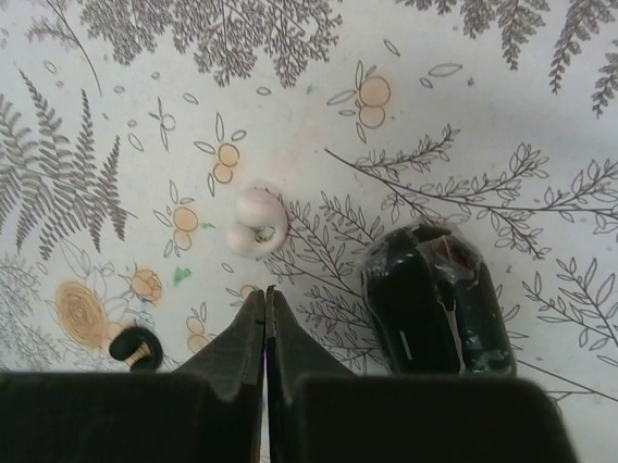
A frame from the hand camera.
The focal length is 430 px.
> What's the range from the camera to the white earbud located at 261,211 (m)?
I'd estimate 0.164 metres.
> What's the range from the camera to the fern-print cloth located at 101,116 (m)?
I'd estimate 0.195 metres.
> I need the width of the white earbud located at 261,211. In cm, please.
The white earbud located at 261,211: about 2.2 centimetres.
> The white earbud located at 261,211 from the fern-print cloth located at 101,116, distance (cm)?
Best guess: 9.2 centimetres.
